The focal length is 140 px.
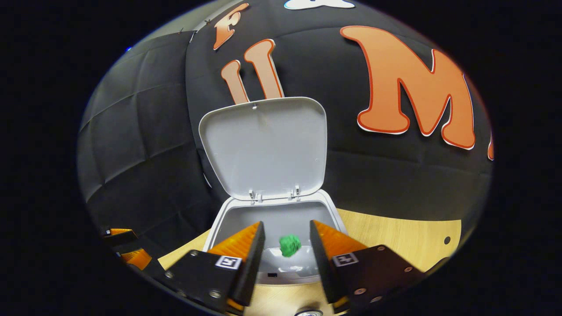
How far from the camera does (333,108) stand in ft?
1.174

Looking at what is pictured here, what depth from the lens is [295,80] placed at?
373mm

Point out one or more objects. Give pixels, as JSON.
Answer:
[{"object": "lid", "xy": [265, 147]}, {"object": "bin", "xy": [276, 220]}, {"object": "paper ball", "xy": [290, 245]}]

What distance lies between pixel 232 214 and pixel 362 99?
0.464 m

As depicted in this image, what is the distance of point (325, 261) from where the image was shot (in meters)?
0.072

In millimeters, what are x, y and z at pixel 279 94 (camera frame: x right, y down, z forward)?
(-3, -246, 413)

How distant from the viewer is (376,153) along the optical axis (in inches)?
13.78

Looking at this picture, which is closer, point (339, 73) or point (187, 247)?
point (339, 73)

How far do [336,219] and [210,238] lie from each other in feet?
0.771

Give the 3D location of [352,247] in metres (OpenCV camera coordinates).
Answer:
(0.054, 0.073, 0.079)

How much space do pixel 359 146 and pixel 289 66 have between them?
14.01 inches

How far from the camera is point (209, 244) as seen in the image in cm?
18.5

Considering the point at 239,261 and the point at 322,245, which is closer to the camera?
the point at 239,261

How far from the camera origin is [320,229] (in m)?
0.120

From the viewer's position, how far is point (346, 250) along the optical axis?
0.250 feet

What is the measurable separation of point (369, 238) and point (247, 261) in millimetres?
570

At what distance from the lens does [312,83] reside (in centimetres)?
35.0

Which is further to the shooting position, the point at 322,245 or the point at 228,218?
the point at 228,218
